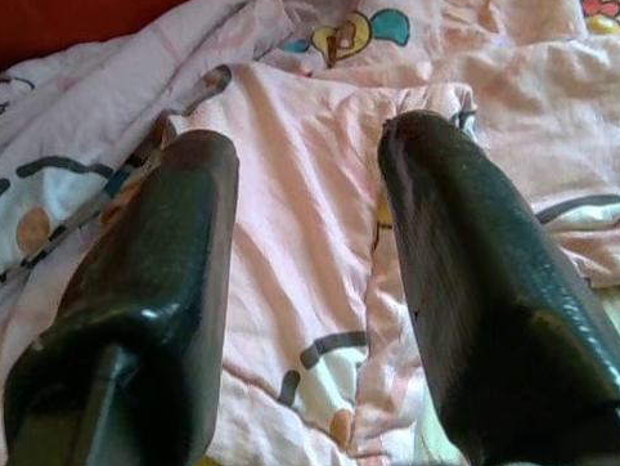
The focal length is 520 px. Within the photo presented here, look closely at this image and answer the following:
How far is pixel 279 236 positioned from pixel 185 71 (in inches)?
8.50

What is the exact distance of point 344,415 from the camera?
32.1cm

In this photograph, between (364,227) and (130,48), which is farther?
(130,48)

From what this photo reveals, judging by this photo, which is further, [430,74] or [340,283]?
[430,74]

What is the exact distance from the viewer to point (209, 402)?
0.265 ft

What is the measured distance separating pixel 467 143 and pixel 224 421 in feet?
0.848

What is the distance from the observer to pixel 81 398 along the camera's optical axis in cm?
6.4

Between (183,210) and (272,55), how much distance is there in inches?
18.39

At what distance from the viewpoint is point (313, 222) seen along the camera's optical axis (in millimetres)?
357

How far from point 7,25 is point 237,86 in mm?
197

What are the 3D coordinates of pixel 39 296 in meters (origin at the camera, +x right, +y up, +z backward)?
(-0.203, -0.047, -0.384)

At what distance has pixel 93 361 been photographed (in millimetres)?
65

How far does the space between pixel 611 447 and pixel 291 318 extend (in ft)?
0.891

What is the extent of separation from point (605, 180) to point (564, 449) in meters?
0.380

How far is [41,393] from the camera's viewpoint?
2.54 inches

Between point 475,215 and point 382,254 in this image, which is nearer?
point 475,215

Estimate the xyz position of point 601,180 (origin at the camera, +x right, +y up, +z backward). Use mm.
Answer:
(221, 40, -390)

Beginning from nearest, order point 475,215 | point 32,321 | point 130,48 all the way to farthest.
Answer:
point 475,215
point 32,321
point 130,48

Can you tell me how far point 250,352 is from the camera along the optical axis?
313 mm

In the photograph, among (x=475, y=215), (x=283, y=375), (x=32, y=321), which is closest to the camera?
(x=475, y=215)

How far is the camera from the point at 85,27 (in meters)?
0.466

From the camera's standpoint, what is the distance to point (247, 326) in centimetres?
31.8

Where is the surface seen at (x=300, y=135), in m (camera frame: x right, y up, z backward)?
(-0.009, 0.075, -0.390)
